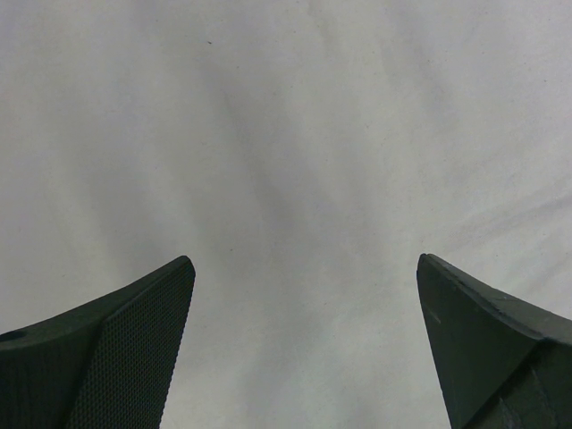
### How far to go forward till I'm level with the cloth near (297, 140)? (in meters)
0.097 m from the fingertips.

